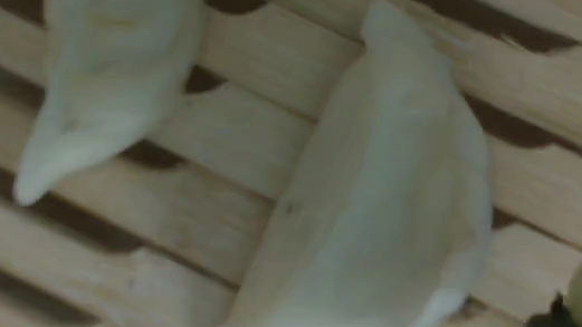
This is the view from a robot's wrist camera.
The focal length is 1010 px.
Quick one: depth of point x=256, y=170?
[A] 15.8 cm
[B] 3.9 cm
[C] 7.9 cm
[D] 31.7 cm
[A]
What is the direct line distance between point x=256, y=170 and point x=116, y=281?
[A] 6.3 cm
[B] 2.9 cm
[B]
camera to point x=417, y=308 distance pls
[A] 30.1 cm
[B] 14.7 cm
[B]
Range to point x=116, y=281?
[A] 8.0 cm
[B] 16.2 cm
[C] 4.0 cm
[B]
Looking at this photo, what's the depth of point x=489, y=75?
[A] 4.2 cm
[B] 30.0 cm
[C] 15.6 cm
[D] 8.1 cm
[C]
